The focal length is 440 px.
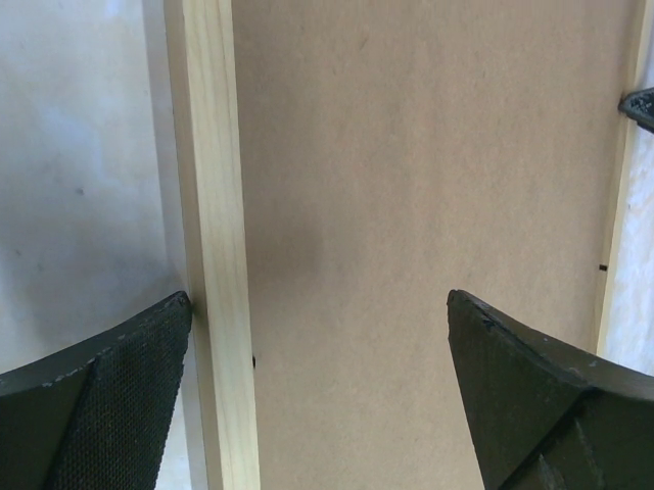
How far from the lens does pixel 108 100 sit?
4.97 inches

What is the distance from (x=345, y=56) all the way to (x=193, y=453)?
0.162 meters

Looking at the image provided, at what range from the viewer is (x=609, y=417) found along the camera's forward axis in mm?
66

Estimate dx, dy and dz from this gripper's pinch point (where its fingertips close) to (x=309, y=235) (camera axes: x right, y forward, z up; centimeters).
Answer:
(-0.4, 2.6, 2.3)

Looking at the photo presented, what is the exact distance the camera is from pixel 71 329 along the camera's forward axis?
131mm

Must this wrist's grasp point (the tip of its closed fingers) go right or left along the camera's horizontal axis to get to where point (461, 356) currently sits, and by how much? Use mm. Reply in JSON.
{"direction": "right", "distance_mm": 43}

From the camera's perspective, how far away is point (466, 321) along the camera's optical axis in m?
0.129

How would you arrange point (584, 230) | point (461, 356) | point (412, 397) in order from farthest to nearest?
point (584, 230), point (412, 397), point (461, 356)

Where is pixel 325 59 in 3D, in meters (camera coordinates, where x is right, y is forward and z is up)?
(-0.001, 0.166, 0.070)

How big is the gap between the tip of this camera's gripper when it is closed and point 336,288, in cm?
4.1

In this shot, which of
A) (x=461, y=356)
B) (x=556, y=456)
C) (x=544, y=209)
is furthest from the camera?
(x=544, y=209)

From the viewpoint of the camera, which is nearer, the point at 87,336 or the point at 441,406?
the point at 87,336

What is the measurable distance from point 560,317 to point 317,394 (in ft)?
0.747

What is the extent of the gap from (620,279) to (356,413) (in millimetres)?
319

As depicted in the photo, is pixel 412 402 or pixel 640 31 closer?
pixel 412 402

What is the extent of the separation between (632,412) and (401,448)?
0.195 metres

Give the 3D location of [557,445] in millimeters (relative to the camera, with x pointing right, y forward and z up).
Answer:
(42, 81, -37)

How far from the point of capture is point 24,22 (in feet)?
0.365

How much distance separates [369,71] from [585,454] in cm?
15.3

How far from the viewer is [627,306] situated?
426 millimetres

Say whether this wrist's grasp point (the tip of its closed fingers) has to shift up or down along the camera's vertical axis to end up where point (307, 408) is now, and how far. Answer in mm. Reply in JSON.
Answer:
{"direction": "down", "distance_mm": 52}

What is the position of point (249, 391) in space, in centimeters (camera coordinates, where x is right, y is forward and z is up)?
(-2.9, 16.5, -5.5)

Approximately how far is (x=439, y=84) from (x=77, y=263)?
17.1 centimetres

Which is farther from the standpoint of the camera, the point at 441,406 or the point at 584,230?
the point at 584,230

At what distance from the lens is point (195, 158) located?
0.443 ft

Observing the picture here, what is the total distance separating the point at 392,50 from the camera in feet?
0.610

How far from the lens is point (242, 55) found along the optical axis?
0.476 ft
